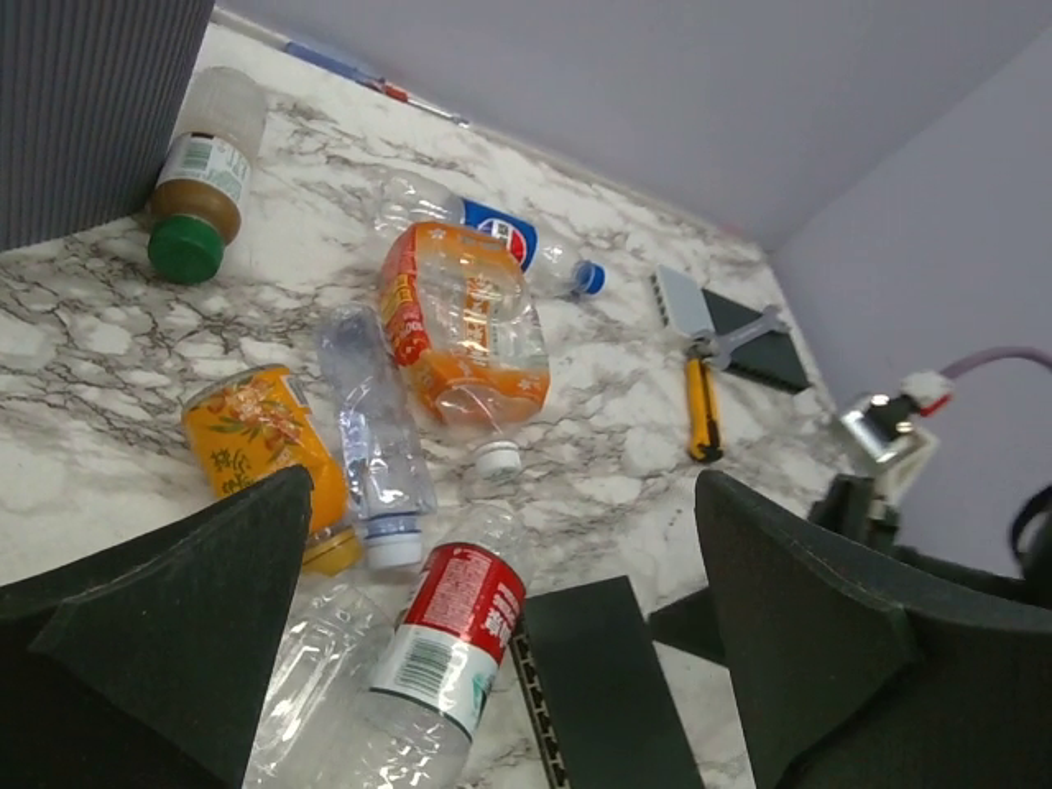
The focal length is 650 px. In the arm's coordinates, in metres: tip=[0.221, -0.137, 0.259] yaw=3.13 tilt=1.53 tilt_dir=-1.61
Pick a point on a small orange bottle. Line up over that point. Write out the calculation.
Small orange bottle: pixel (203, 184)
Where the gripper would land: (237, 696)
Offset right in the image ~ -0.106 m
Offset up in the image ~ 0.270 m
Image right, in the arm's axes = (cos(yaw), sin(yaw)) = (cos(3.13), sin(3.13)) = (-1.000, 0.012)
Image up, in the arm's axes = (-sin(yaw), cos(yaw)) = (-0.012, -1.000)
Move = offset right * image right + offset up * image up = -0.106 * (-1.000, 0.012) + 0.270 * (-0.012, -1.000) = (0.103, -0.271) m
Target = tip + move = (0.221, -0.137) + (0.103, -0.271) = (0.324, -0.408) m
Distance to move = sqrt(0.103**2 + (-0.271)**2) = 0.290 m
Already lined up (within 0.02 m)? 0.290 >= 0.02, so no
